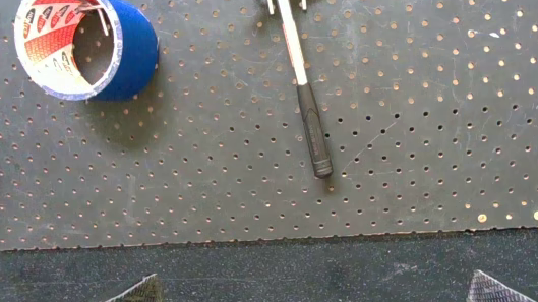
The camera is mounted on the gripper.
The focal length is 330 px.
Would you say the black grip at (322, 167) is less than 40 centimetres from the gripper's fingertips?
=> Yes.
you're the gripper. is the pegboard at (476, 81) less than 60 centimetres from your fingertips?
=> Yes.
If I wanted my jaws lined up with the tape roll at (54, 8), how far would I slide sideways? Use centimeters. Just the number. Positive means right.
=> -22.0
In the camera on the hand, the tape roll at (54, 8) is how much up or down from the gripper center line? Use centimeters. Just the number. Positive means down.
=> -6.5
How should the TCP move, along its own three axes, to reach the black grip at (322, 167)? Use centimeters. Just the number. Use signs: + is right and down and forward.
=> (0.3, 6.6, 20.1)
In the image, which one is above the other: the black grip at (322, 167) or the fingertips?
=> The black grip at (322, 167).
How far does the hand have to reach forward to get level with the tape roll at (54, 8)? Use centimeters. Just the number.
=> 22.8
